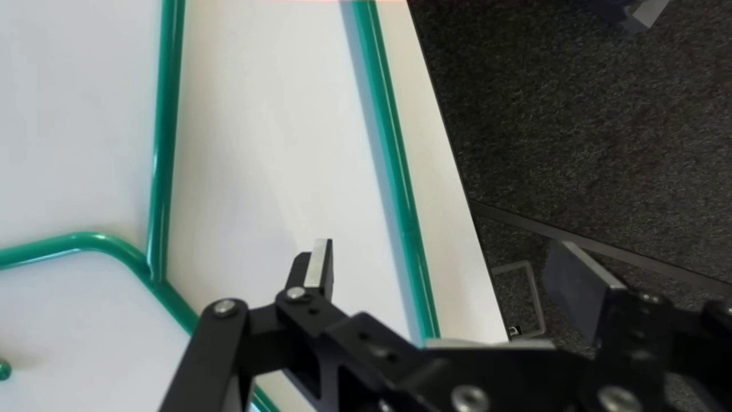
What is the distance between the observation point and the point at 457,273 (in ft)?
0.582

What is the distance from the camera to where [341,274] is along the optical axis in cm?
18.1

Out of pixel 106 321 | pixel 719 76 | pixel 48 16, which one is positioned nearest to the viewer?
pixel 48 16

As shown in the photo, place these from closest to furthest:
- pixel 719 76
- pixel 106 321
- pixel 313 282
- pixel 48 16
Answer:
pixel 313 282 < pixel 48 16 < pixel 106 321 < pixel 719 76

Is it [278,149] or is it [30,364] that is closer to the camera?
[278,149]

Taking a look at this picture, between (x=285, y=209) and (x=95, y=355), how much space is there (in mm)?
121

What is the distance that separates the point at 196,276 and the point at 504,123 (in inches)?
33.61

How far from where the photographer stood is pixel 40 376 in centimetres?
19.5

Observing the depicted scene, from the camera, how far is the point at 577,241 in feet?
3.146

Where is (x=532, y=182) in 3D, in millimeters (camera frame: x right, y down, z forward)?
(410, -55, 929)

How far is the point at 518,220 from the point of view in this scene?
947mm

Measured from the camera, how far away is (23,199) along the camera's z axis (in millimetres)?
174

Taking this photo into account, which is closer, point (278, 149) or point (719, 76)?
point (278, 149)

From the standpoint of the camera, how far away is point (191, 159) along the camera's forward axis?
6.68 inches

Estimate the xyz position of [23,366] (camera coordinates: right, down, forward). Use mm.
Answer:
(-166, 79, 193)

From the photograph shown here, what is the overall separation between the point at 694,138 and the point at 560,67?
0.366 m

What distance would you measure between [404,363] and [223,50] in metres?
0.140

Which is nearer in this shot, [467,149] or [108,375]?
[108,375]

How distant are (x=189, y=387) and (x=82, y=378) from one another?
162 mm

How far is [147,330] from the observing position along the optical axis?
18.9cm

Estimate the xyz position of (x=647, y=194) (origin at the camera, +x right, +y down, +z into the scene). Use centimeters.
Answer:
(68.7, -2.5, 93.8)

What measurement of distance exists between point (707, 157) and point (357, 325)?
1.171 m

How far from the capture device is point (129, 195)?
0.173 meters
